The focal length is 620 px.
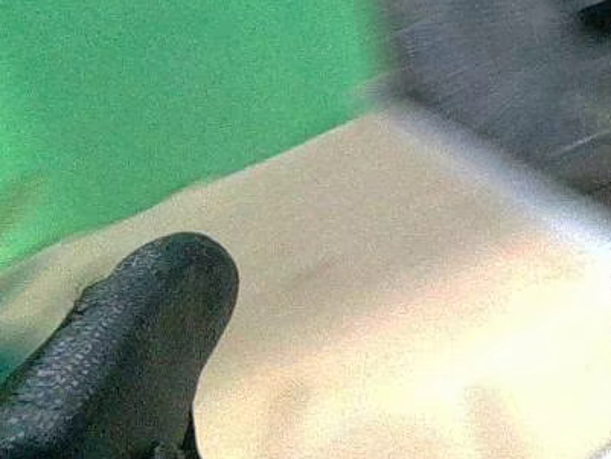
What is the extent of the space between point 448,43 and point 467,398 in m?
0.412

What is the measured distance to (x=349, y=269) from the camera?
368 mm

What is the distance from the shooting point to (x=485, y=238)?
1.124 feet

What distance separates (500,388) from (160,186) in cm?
34.8

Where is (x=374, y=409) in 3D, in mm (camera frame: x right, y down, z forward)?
(30, 78, 270)

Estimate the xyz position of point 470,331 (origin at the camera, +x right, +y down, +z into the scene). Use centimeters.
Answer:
(7.7, 4.8, 28.7)

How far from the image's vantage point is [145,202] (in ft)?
1.718

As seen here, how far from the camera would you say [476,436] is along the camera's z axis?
241 millimetres

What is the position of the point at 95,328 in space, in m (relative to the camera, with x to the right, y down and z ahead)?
(-0.022, 0.010, 0.069)

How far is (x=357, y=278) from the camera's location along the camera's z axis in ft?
1.166

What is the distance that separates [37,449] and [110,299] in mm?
18

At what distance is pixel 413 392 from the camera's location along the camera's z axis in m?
0.270

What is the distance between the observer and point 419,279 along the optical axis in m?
0.334

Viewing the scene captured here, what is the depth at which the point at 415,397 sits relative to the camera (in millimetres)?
267

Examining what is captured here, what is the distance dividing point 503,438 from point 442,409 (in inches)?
1.13

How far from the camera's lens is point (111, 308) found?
2.80 inches
